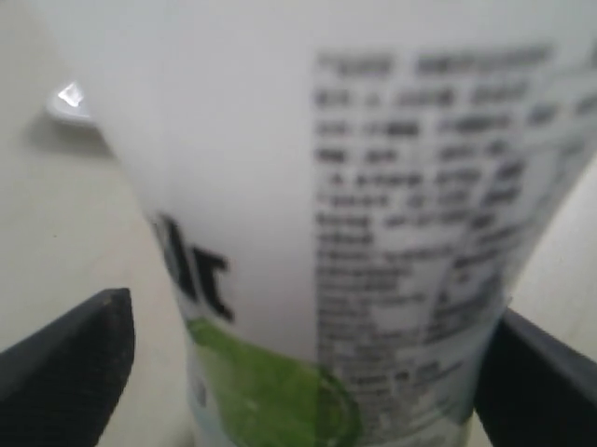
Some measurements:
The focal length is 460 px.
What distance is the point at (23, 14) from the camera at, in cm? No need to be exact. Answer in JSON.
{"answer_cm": 41}
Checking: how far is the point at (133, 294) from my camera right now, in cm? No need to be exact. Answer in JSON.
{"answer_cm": 17}
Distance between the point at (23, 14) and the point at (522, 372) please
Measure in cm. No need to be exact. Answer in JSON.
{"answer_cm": 48}
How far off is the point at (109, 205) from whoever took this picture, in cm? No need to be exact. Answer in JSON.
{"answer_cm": 21}
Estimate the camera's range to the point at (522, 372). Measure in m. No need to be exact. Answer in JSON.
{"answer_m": 0.08}
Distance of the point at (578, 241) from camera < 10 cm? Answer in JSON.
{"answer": false}
